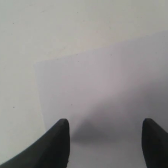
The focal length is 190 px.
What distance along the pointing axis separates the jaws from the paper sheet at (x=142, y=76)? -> About 35 millimeters.
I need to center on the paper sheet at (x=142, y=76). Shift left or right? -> Right.
